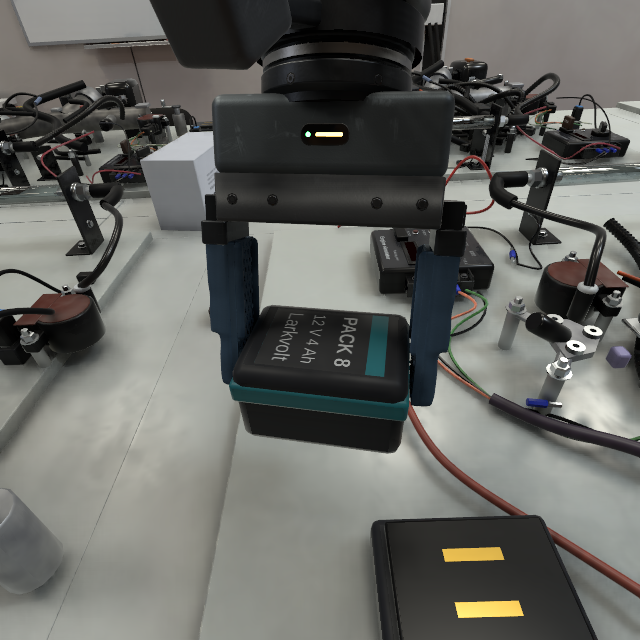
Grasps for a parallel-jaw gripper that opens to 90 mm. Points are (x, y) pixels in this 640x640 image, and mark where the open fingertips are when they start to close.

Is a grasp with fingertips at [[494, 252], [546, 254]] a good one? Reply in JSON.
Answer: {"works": true}

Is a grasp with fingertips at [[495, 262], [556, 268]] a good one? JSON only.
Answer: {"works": true}

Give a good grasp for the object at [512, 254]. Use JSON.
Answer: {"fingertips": [[502, 248], [544, 277]]}

